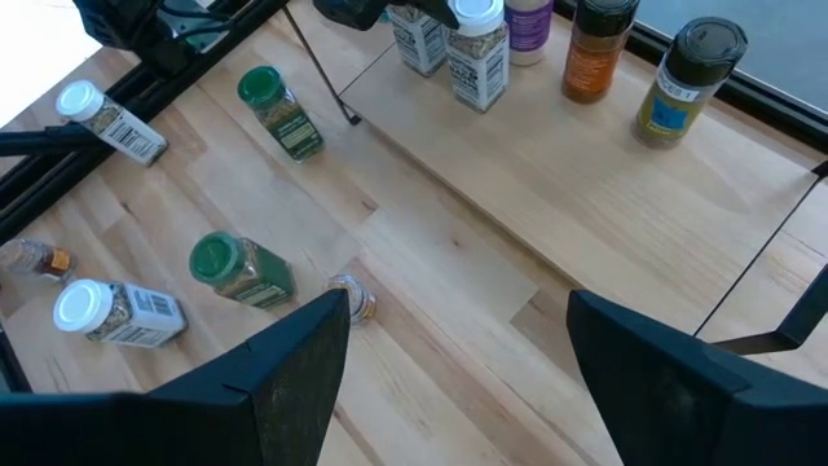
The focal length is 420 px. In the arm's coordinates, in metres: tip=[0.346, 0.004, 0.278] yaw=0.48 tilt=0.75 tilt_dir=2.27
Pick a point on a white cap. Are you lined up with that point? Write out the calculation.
White cap: pixel (87, 297)
Going straight down, the gripper lands at: (497, 370)
Error right in the image ≈ -0.339 m
Error up in the image ≈ 0.056 m
Image right, in the arm's axes = (cos(yaw), sin(yaw)) = (cos(0.48), sin(0.48)) = (0.887, 0.462)
Image up, in the arm's axes = (-sin(yaw), cos(yaw)) = (-0.462, 0.887)
Move = error right × image right + error up × image up = -0.339 × (0.887, 0.462) + 0.056 × (-0.462, 0.887) = (-0.327, -0.107) m
Goal = tip + move = (0.346, 0.004) + (-0.327, -0.107) = (0.019, -0.103) m
Length of the move = √((-0.327)² + (-0.107)²) = 0.344 m
Lined up (within 0.02 m)? 0.344 ≥ 0.02, so no
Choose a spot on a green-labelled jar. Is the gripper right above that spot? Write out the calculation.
Green-labelled jar: pixel (246, 272)
Going straight down, the gripper lands at: (497, 370)
Error right in the image ≈ -0.200 m
Error up in the image ≈ 0.075 m
Image right, in the arm's axes = (cos(yaw), sin(yaw)) = (cos(0.48), sin(0.48)) = (0.887, 0.462)
Image up, in the arm's axes = (-sin(yaw), cos(yaw)) = (-0.462, 0.887)
Move = error right × image right + error up × image up = -0.200 × (0.887, 0.462) + 0.075 × (-0.462, 0.887) = (-0.212, -0.026) m
Goal = tip + move = (0.346, 0.004) + (-0.212, -0.026) = (0.134, -0.022) m
Length of the move = √((-0.212)² + (-0.026)²) = 0.214 m
Lined up (within 0.02 m)? 0.214 ≥ 0.02, so no
